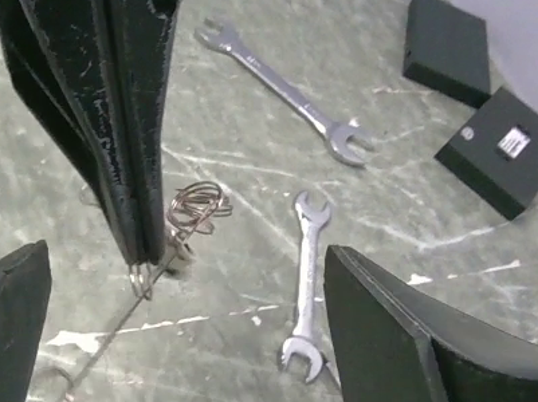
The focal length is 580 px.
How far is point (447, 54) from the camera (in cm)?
68.7
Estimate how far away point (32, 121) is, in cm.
48.6
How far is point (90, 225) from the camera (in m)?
0.445
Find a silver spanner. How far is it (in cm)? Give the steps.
Pixel: (218, 35)
Endpoints: (203, 27), (349, 143)
Apparent size = √((349 - 203)² + (143 - 27)²) = 186 px
Physical size ≈ 19.6 cm
Distance from the camera = focal length · physical size / apparent size = 580 · 19.6 / 186 = 61.1 cm
